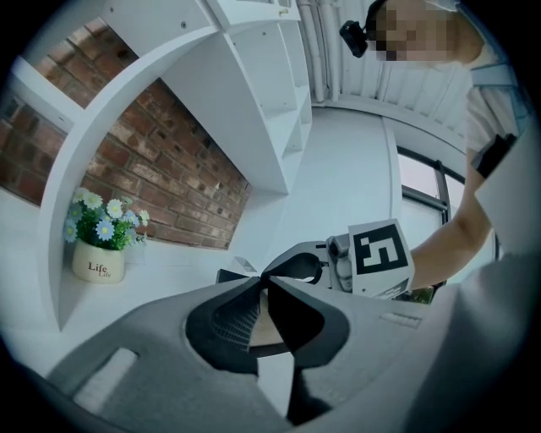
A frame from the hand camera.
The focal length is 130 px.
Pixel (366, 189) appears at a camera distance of 87.7 cm.
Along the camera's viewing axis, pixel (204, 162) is 50.2 cm out.
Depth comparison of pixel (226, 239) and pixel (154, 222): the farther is pixel (226, 239).
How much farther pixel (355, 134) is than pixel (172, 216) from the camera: 62.4 cm.
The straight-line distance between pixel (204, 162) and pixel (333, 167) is 101.2 cm.
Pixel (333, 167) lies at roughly 101.4 cm from the camera.
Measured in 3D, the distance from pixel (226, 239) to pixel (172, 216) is 41.4 cm.
